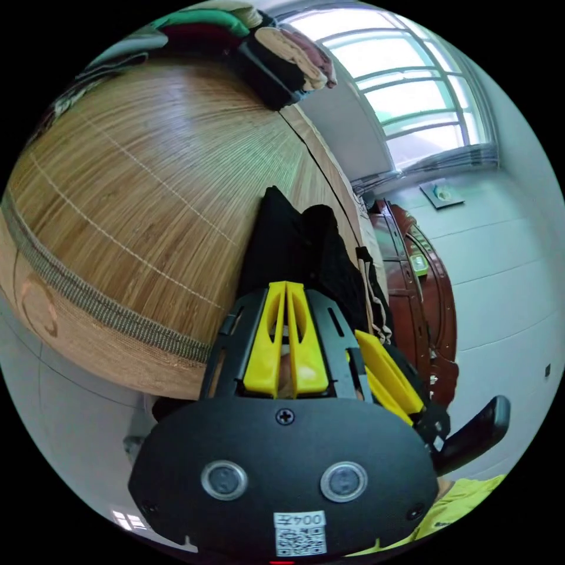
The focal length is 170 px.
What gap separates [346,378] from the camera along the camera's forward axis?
0.062 metres

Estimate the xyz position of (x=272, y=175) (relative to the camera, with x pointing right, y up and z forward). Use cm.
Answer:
(-2.1, 18.7, 23.9)

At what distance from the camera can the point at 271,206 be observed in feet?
0.604

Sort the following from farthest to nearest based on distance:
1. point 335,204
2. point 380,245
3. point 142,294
point 380,245 > point 335,204 > point 142,294

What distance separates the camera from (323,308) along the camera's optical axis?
9.7 centimetres

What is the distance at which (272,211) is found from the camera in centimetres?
18.3

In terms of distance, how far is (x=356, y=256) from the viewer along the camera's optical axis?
2.160ft

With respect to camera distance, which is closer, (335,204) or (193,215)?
(193,215)

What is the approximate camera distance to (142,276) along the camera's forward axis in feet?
0.263

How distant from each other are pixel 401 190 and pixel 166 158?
246.3cm

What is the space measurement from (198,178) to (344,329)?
0.569ft

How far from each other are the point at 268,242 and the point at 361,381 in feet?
0.485

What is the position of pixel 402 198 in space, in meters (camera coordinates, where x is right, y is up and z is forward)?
(1.427, 1.098, 1.553)

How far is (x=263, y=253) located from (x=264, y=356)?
11.3cm

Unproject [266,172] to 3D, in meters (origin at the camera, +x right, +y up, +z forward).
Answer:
(-0.030, 0.184, 0.226)

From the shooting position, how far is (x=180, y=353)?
0.298ft

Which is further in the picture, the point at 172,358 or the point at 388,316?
the point at 388,316

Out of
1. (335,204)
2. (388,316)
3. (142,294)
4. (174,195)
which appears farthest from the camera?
(388,316)

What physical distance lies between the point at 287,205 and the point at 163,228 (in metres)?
0.164

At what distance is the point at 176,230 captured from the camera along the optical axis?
104 millimetres

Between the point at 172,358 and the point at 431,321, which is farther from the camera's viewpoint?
the point at 431,321

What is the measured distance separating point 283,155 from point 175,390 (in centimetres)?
43.1

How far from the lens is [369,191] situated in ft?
5.700
